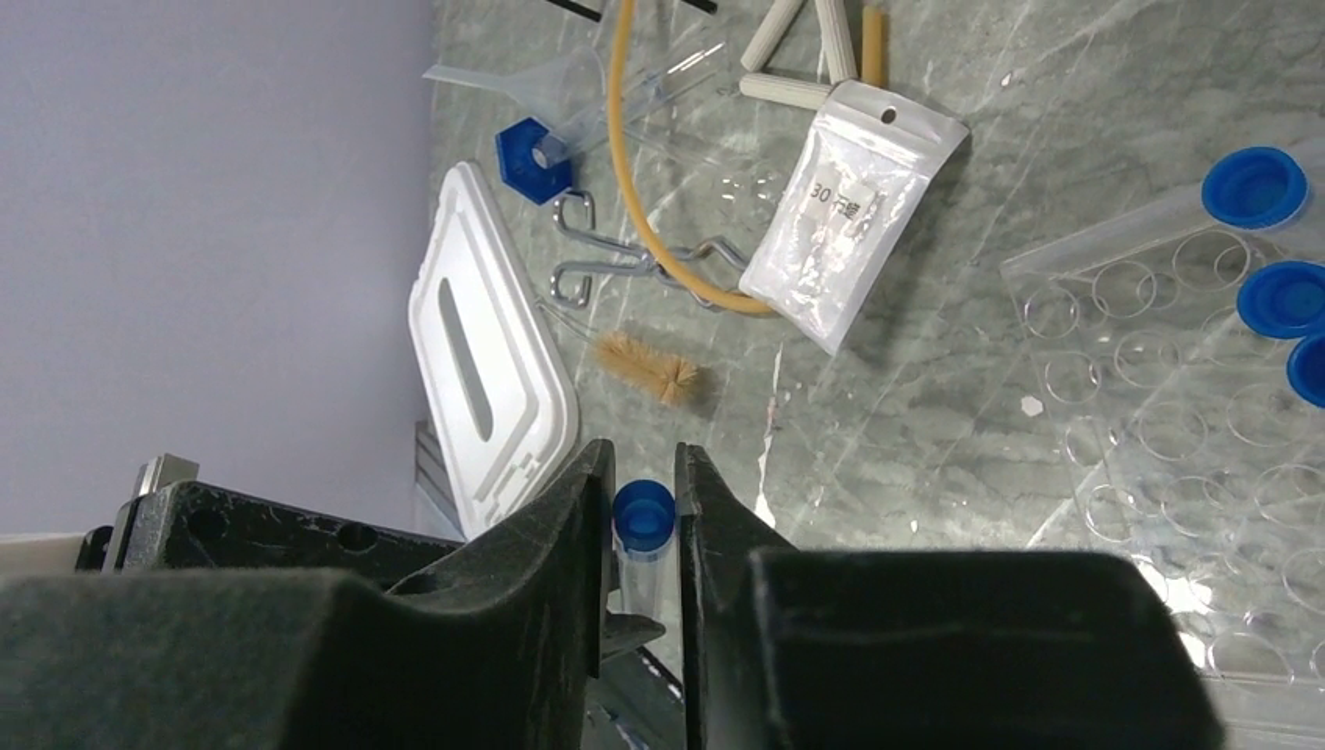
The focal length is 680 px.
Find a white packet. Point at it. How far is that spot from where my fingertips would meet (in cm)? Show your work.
Where the fingertips would meet: at (648, 457), depth ≈ 14.9 cm
White packet: at (880, 141), depth ≈ 25.2 cm
Ahead = object depth - fingertip depth = 25.2 - 14.9 = 10.3 cm
Right of the fingertips ≈ 8.3 cm
Down from the fingertips ≈ -10.5 cm
Straight-line distance = √(ahead² + right² + down²) = √(10.3² + 8.3² + (-10.5)²) = 16.9 cm
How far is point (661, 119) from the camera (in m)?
0.38
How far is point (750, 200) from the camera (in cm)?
32.6
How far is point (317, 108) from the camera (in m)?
0.63
